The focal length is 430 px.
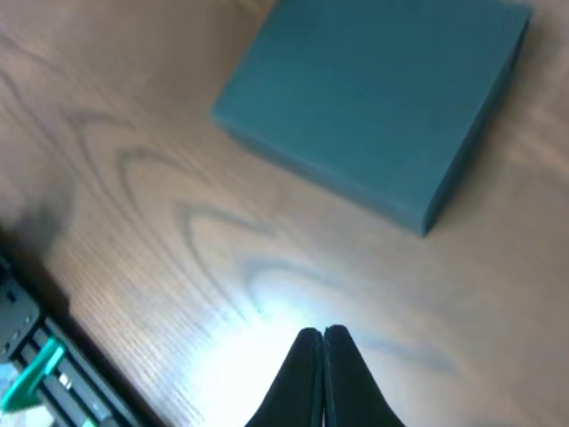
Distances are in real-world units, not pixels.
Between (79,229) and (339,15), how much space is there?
363 millimetres

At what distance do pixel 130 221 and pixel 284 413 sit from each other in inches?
17.55

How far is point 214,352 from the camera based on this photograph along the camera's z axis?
41.0 centimetres

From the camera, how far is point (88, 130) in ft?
1.730

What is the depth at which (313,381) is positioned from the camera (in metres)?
0.071

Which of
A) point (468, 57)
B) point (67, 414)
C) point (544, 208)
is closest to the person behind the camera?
point (468, 57)

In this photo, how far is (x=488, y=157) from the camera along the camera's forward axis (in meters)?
0.363

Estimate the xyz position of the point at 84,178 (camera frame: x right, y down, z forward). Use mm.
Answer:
(-231, -42, 512)

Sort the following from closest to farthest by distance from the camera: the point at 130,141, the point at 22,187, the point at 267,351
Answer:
the point at 267,351 < the point at 130,141 < the point at 22,187

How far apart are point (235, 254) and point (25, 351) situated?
242mm

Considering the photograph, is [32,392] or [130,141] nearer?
[32,392]

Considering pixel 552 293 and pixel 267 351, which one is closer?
pixel 552 293

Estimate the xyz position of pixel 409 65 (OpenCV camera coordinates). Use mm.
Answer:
(96, -114, 319)

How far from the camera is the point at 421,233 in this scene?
349 millimetres

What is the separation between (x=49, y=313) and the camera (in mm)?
467

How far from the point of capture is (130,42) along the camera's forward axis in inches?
21.18

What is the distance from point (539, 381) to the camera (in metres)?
0.314

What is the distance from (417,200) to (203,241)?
0.231 metres

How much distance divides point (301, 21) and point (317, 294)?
0.789ft

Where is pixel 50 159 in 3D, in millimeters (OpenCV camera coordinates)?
(-283, -66, 537)

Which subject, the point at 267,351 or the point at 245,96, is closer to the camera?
the point at 245,96

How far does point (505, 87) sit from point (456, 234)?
14.3 cm

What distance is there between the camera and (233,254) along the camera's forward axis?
1.398 ft
